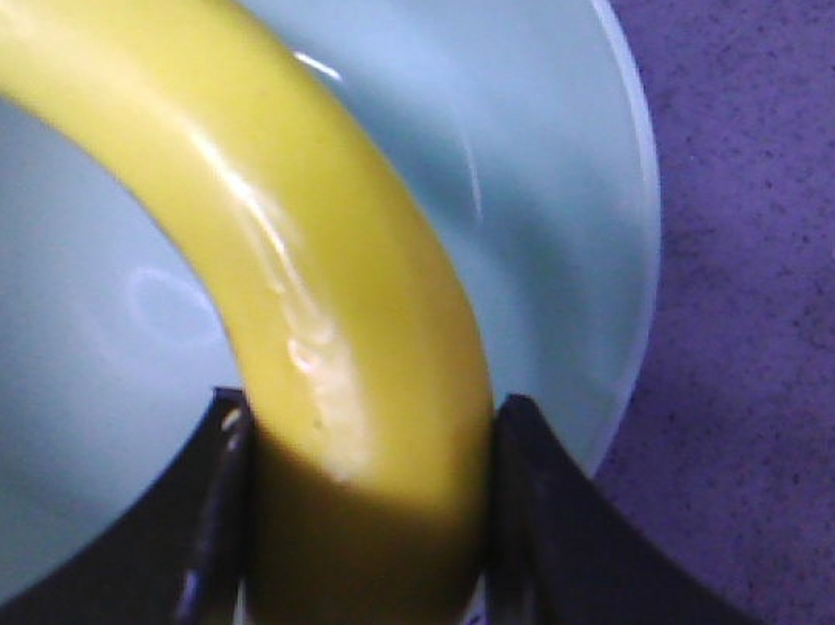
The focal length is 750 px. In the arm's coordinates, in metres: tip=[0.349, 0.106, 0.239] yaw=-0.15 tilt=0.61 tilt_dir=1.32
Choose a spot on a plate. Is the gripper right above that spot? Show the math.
Plate: pixel (40, 346)
Going straight down, the gripper lands at: (357, 443)
Error right in the picture ≈ -0.080 m
Error up in the picture ≈ 0.026 m
Picture right, in the arm's axes = (cos(yaw), sin(yaw)) = (cos(-0.15), sin(-0.15)) = (0.989, -0.149)
Picture up, in the arm's axes = (-sin(yaw), cos(yaw)) = (0.149, 0.989)
Move = error right × picture right + error up × picture up = -0.080 × (0.989, -0.149) + 0.026 × (0.149, 0.989) = (-0.075, 0.038) m
New position = tip + move = (0.349, 0.106) + (-0.075, 0.038) = (0.274, 0.144) m
Length of the move = √((-0.075)² + 0.038²) = 0.084 m
Lined up (within 0.02 m)? 0.084 ≥ 0.02, so no
